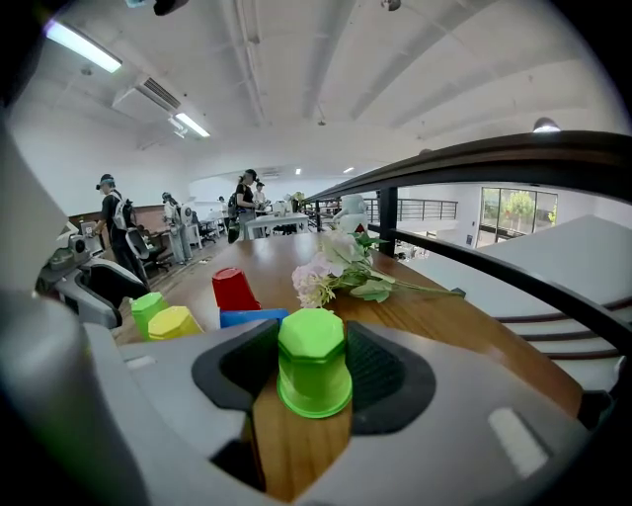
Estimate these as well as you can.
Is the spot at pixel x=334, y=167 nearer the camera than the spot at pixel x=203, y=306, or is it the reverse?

the spot at pixel x=203, y=306

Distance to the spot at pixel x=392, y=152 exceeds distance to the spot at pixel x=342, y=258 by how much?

Looks like 364.4 cm.

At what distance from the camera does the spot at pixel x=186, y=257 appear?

It's 293.7 cm away.

